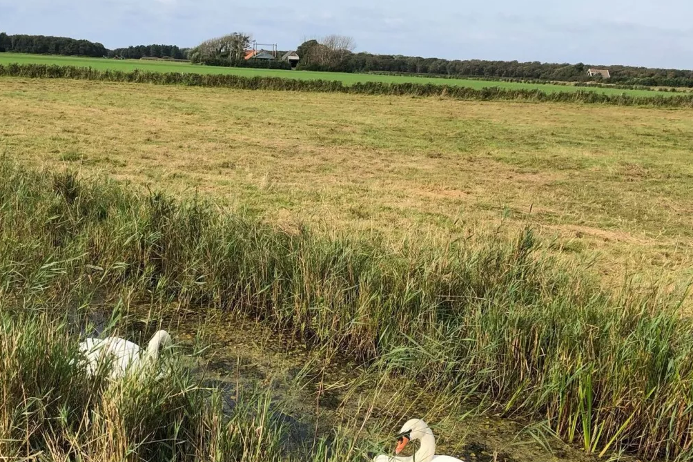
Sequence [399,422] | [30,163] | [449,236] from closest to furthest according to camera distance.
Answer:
1. [399,422]
2. [449,236]
3. [30,163]

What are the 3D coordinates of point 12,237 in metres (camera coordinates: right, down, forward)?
(-3.27, 0.06, 6.72)

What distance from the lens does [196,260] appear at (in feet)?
21.6

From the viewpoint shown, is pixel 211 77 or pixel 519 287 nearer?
pixel 519 287

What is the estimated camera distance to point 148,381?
366 centimetres

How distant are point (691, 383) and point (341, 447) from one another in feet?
8.05

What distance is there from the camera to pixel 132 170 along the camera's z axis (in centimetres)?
1377

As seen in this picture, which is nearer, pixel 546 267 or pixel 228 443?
pixel 228 443

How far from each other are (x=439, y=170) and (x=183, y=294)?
1166 centimetres

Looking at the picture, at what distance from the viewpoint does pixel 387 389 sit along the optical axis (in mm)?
5256

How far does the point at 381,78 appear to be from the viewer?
70046 millimetres

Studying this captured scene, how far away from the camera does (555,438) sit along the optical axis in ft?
15.7

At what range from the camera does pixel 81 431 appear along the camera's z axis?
136 inches

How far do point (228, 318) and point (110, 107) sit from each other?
2479 cm

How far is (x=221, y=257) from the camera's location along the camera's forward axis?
21.6 ft

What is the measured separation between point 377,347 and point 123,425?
2817mm

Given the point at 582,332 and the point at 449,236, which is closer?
the point at 582,332

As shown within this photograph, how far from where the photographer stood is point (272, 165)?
53.5 feet

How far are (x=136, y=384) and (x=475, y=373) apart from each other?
2.64 m

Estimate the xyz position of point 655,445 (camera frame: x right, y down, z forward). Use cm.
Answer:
(196, 138, 473)

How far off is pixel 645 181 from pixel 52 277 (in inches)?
593

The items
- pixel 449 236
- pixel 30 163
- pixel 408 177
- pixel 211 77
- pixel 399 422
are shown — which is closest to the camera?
pixel 399 422

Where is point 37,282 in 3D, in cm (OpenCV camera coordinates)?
(-264, 44, 587)
